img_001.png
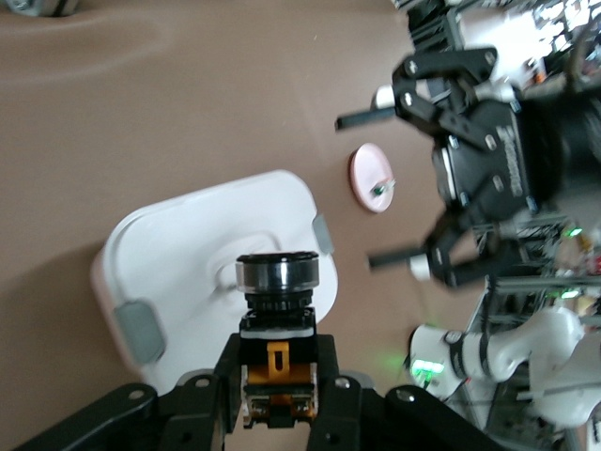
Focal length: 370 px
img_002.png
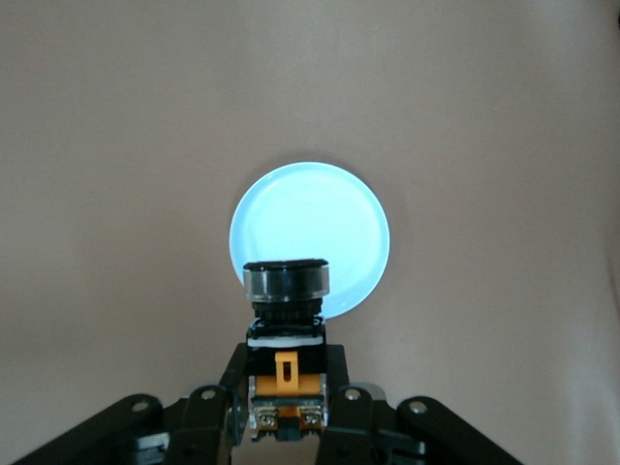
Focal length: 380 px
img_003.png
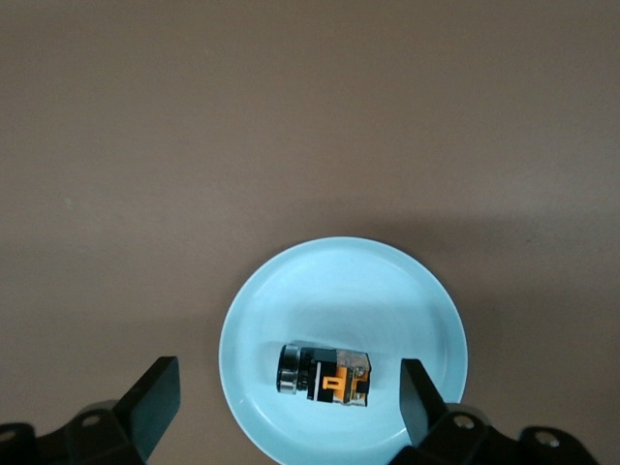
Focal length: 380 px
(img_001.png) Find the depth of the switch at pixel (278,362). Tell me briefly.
It's 14.0 cm away.

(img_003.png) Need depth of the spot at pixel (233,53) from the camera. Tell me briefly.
The camera is 29.4 cm from the spot at pixel (233,53).

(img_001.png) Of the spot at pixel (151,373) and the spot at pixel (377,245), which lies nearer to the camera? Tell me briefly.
That would be the spot at pixel (151,373).

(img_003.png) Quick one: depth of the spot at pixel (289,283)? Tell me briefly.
Maybe 29.4 cm.

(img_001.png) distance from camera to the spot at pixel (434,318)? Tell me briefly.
116.2 cm.

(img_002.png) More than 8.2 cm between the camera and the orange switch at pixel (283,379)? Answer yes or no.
Yes

